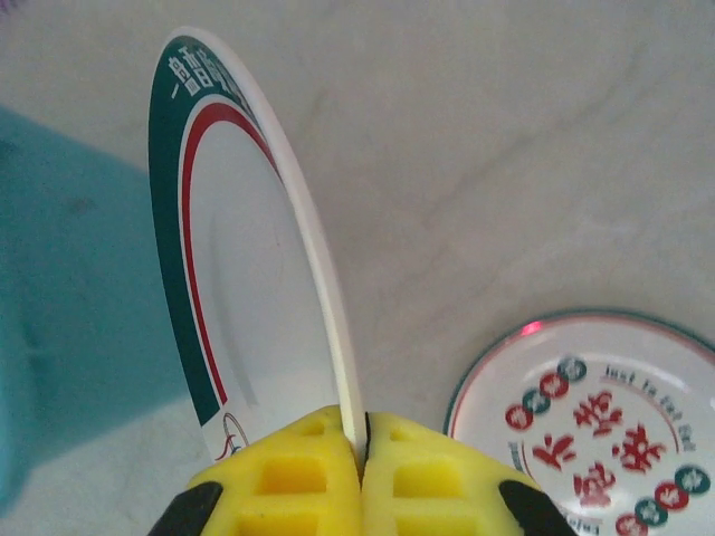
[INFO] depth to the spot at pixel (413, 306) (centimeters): 30
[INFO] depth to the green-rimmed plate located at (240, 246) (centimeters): 16
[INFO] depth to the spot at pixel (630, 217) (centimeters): 27
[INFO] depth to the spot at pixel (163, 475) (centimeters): 36
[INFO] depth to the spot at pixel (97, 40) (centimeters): 40
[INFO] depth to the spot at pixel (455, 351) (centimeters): 29
